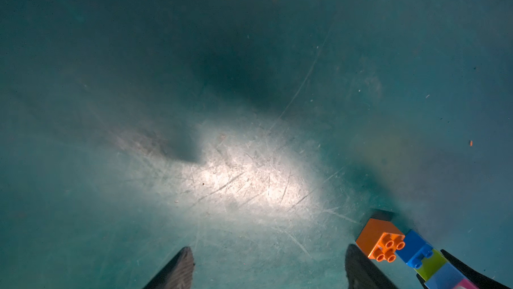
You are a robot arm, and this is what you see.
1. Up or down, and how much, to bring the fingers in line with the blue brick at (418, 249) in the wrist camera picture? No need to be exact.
10 cm down in the wrist view.
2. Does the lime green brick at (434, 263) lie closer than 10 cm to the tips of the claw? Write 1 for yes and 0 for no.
0
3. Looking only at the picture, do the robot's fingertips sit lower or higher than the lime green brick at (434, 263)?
In the picture, the robot's fingertips appear higher than the lime green brick at (434, 263).
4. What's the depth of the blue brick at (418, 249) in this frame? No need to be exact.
Roughly 20 cm from the viewpoint.
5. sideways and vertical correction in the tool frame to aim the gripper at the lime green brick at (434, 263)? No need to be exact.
It's 17 cm right and 11 cm down.
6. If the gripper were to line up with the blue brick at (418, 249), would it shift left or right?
Right!
